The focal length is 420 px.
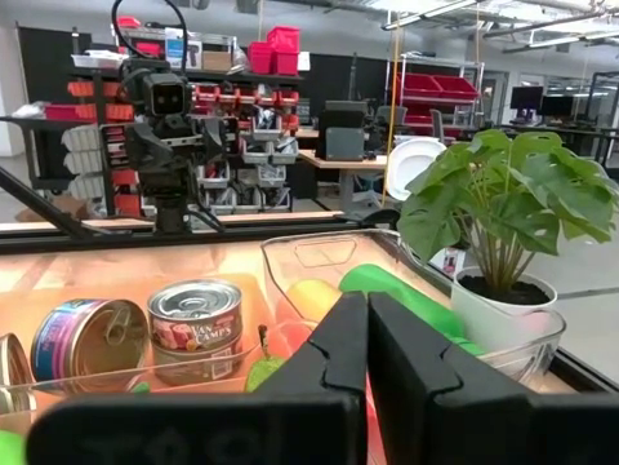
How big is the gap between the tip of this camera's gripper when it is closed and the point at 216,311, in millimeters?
283

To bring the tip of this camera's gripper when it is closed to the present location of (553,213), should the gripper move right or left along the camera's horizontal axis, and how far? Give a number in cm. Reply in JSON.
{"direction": "right", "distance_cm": 21.6}

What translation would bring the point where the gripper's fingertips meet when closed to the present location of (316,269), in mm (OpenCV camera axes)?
(-1, 37, 523)

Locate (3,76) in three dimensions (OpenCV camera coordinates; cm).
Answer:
(-236.9, -120.3, 324.7)

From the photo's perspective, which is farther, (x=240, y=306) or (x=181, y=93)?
(x=181, y=93)

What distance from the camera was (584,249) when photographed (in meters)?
3.280

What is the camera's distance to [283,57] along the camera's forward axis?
2144mm

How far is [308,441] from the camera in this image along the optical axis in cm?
3.6

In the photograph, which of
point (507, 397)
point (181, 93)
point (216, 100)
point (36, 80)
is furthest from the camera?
point (36, 80)

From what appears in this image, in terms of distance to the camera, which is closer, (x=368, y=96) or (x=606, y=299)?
(x=606, y=299)

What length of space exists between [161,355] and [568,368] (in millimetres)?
398

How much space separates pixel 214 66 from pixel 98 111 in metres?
0.631

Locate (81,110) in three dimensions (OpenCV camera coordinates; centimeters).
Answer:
(-121.2, -64.9, 223.6)

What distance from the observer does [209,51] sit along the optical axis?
7.434 feet

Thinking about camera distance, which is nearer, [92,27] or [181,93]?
[181,93]

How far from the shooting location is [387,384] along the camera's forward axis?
8.0 centimetres

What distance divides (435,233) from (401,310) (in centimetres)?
34.3

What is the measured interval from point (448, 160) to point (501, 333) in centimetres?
18.2

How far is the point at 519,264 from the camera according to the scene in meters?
0.432

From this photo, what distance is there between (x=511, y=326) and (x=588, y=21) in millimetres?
5729

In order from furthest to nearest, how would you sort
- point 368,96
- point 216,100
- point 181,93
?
point 368,96
point 216,100
point 181,93

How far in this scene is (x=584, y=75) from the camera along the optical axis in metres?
4.934

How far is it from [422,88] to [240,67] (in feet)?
7.714

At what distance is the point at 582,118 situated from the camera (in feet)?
15.886

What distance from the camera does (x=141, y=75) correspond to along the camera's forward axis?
0.585 metres

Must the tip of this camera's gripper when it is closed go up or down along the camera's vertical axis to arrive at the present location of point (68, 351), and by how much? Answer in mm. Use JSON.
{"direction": "down", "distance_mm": 78}

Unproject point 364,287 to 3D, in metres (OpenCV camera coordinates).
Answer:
(0.063, 0.062, 0.474)
